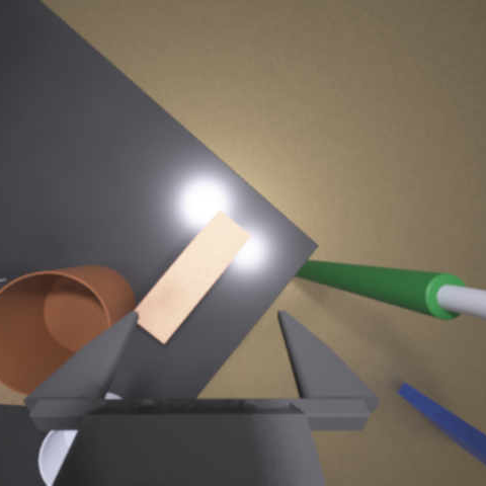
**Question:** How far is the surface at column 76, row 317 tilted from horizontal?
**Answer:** About 0 degrees.

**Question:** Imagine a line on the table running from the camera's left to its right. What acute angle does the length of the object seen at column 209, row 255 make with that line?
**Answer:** About 51 degrees.

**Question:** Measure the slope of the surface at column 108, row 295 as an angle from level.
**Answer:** About 90 degrees.

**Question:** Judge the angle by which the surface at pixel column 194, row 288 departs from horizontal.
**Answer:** About 0 degrees.

